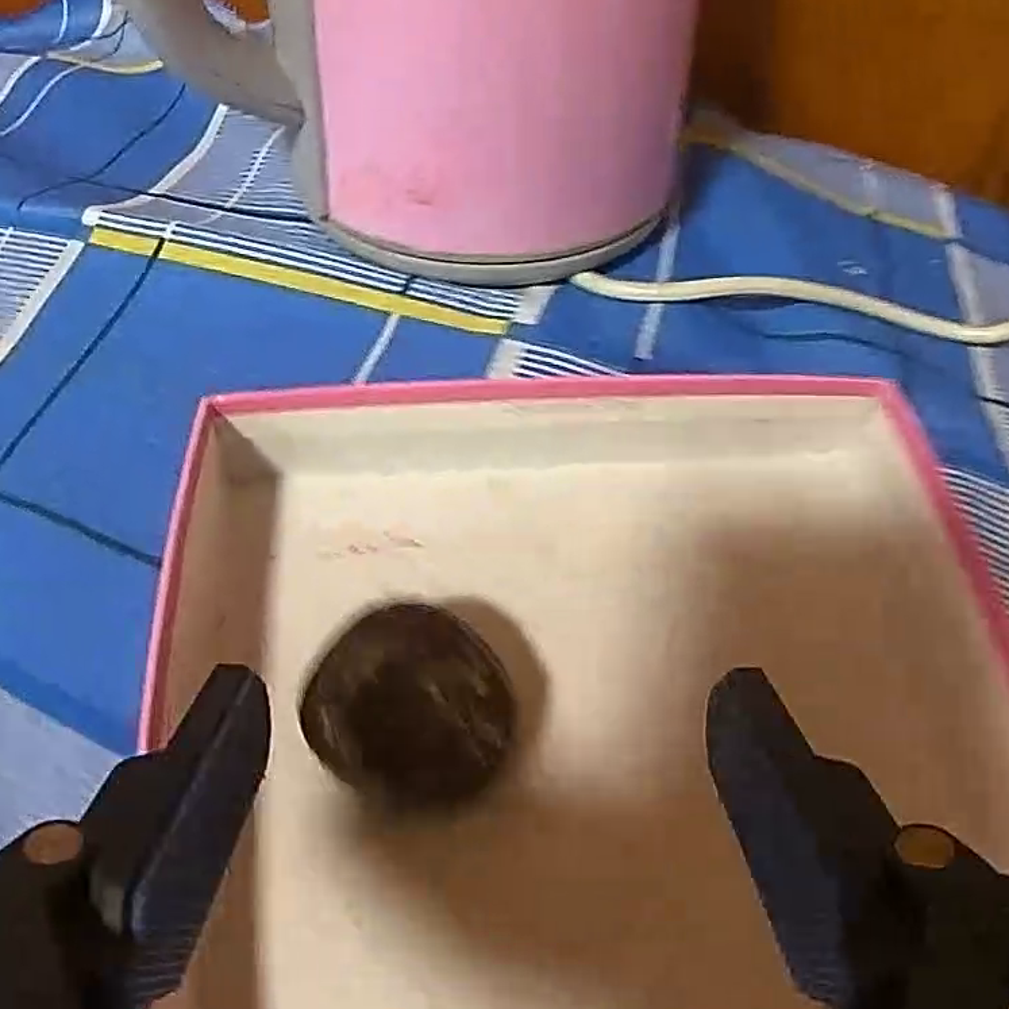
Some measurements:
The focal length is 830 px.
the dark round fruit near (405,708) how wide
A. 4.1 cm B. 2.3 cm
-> A
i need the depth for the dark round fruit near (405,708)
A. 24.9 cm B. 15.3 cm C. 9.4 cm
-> B
